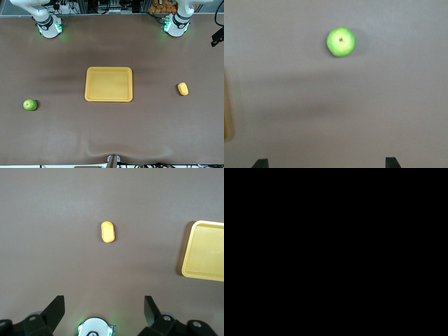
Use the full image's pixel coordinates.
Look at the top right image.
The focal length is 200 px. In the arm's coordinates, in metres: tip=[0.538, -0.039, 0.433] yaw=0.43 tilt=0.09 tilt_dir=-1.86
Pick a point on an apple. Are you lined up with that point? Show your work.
Apple: at (340, 42)
Spot straight below the gripper: (343, 82)
Error right in the image ≈ -0.005 m
Error up in the image ≈ 0.116 m
Image right, in the arm's axes = (cos(yaw), sin(yaw)) = (cos(0.43), sin(0.43)) = (0.909, 0.417)
Image up, in the arm's axes = (-sin(yaw), cos(yaw)) = (-0.417, 0.909)
Move = error right × image right + error up × image up = -0.005 × (0.909, 0.417) + 0.116 × (-0.417, 0.909) = (-0.053, 0.103) m
Goal = tip + move = (0.538, -0.039) + (-0.053, 0.103) = (0.485, 0.064) m
Distance to move = √((-0.053)² + 0.103²) = 0.116 m
Lined up (within 0.02 m)? 0.116 ≥ 0.02, so no
